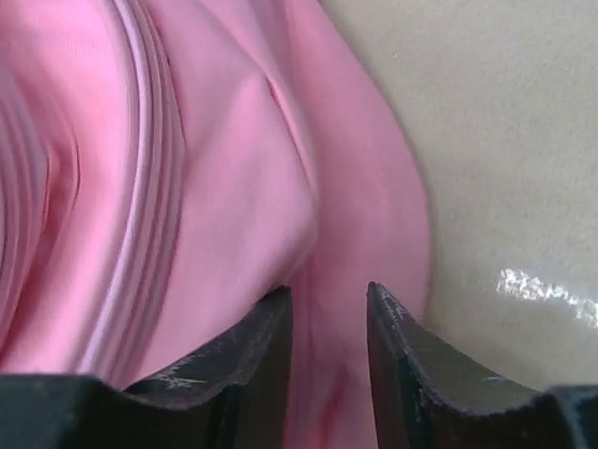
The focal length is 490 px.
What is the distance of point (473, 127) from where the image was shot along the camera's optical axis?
209 mm

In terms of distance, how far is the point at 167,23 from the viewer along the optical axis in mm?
162

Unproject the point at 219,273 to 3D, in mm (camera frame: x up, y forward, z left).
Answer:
(-14, 140, 22)

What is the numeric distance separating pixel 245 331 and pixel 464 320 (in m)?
0.12

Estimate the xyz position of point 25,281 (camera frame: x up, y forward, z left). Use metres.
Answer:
(-0.017, 0.144, 0.078)

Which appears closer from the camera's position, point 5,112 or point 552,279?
point 5,112

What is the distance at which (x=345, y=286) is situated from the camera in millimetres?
181

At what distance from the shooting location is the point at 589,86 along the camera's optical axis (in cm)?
19.1

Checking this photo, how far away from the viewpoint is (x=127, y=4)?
15.5 centimetres

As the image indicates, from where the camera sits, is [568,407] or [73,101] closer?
[568,407]

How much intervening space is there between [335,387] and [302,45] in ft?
0.45

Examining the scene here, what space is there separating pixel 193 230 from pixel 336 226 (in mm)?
60

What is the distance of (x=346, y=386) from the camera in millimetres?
177

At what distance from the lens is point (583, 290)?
17.9cm

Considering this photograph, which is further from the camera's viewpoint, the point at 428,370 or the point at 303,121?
the point at 303,121

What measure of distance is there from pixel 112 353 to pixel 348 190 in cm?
10.3

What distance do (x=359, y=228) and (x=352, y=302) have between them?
0.03 meters

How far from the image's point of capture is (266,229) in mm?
144

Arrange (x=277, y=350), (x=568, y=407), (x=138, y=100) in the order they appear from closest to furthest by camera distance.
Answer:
(x=568, y=407), (x=277, y=350), (x=138, y=100)

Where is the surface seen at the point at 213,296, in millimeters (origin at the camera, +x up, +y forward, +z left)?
(-20, 139, 24)

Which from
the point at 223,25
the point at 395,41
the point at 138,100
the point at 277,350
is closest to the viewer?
the point at 277,350

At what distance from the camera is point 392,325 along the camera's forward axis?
105 mm

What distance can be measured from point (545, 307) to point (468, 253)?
37 mm
